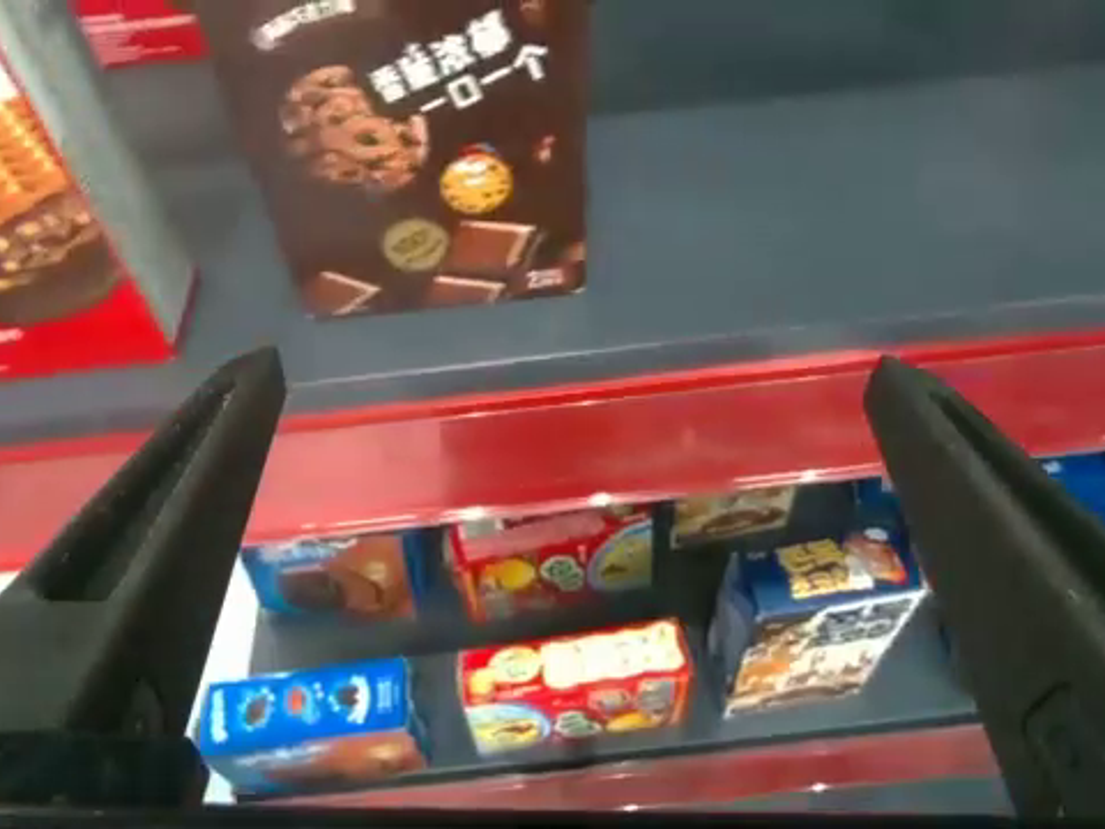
**Question:** What's the overall length of the cookie box at column 583, row 687, in millimetres? Format: JSON
**Answer:** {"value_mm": 124}

**Question:** camera to the cookie box at column 583, row 687 distance pls
Use millimetres. Format: JSON
**Answer:** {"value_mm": 410}

